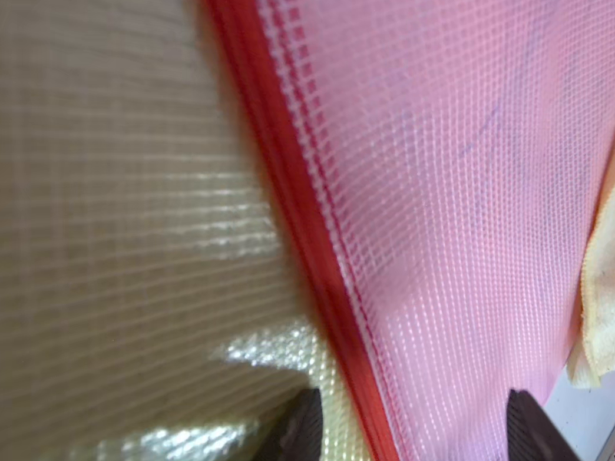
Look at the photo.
**How far does the point at (610, 285) lie from the point of view of this shot?**
0.198m, roughly.

**What's the depth to the point at (251, 150)?**
That's 0.072m.

**distance the point at (456, 288) and the point at (251, 150)**
It's about 0.080m.

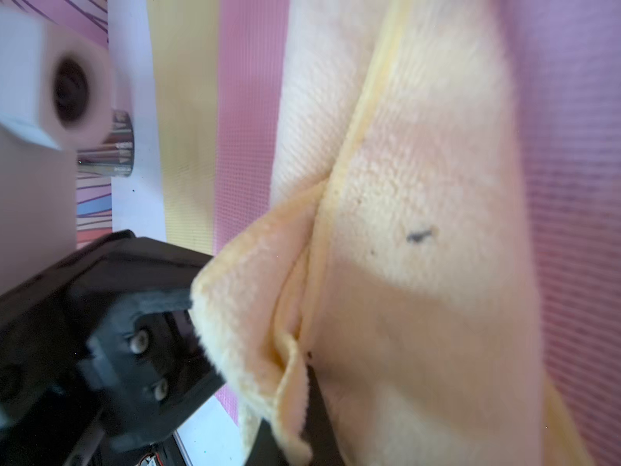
**How far does the point at (158, 145) lie from the point of view of this shot?**
0.281m, roughly.

**What's the depth to the point at (414, 20)?**
That's 0.063m.

**distance the point at (67, 287) and the point at (419, 84)**
It's about 0.122m.

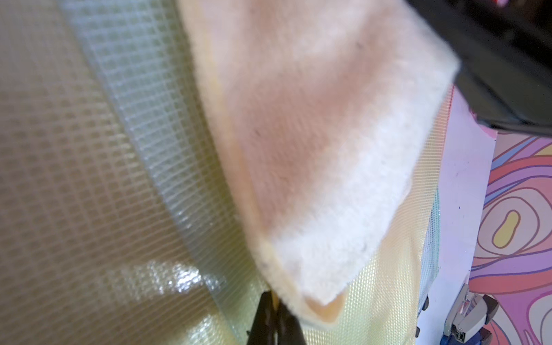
**How far does the point at (390, 129) lie from the point of view of this shot?**
0.069m, roughly.

**What's the depth to the point at (415, 128)?**
That's 0.072m.

**distance the point at (367, 171) and the point at (142, 269)**
It's about 0.077m.

